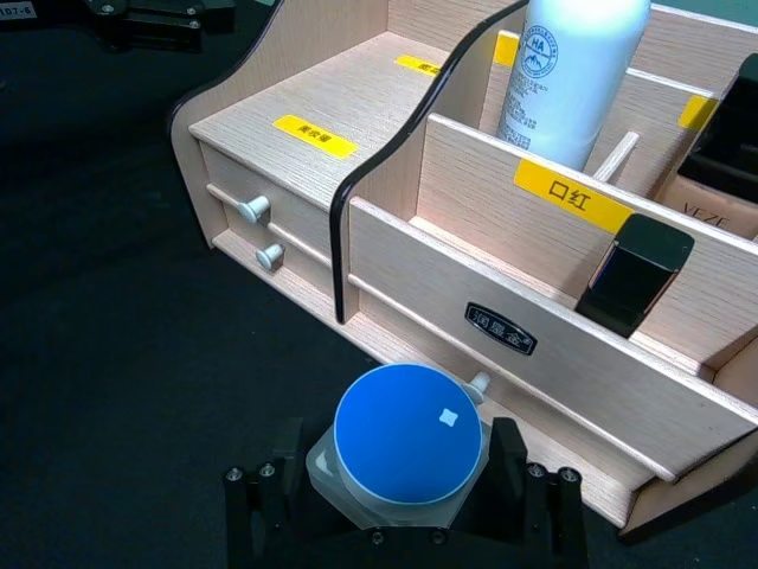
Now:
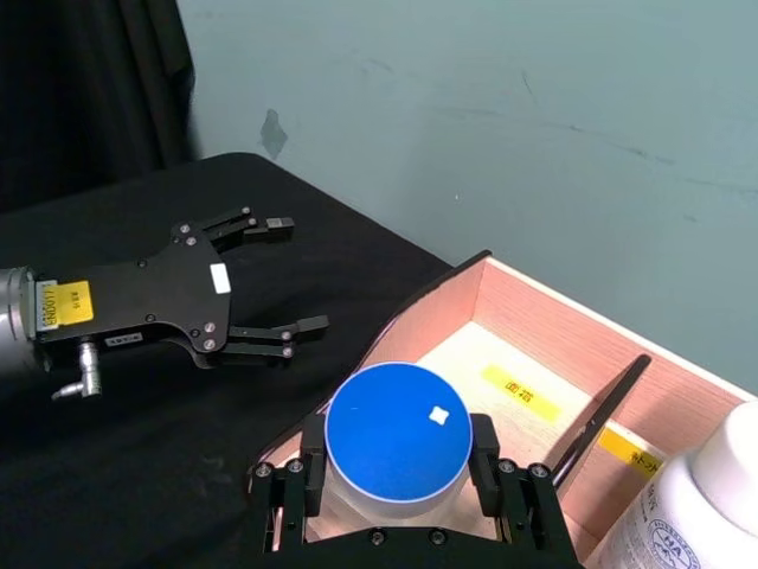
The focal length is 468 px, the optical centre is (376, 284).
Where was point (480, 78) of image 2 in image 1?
out of view
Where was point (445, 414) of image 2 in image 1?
moved
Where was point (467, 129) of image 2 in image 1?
out of view
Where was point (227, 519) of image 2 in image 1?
[170, 231]
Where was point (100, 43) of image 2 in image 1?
out of view
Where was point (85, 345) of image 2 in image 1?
out of view
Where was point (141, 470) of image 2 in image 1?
[79, 207]
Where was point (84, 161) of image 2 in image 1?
out of view
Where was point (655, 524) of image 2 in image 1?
[526, 40]
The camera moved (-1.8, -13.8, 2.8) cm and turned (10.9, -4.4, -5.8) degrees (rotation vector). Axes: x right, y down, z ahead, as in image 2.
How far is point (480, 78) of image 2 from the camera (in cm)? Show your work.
Same point in image 1: out of view, so can't triangulate
Depth ≈ 41.1 cm
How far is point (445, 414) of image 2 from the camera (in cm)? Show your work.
Same point in image 1: it moved, so can't triangulate
Depth ≈ 15.1 cm
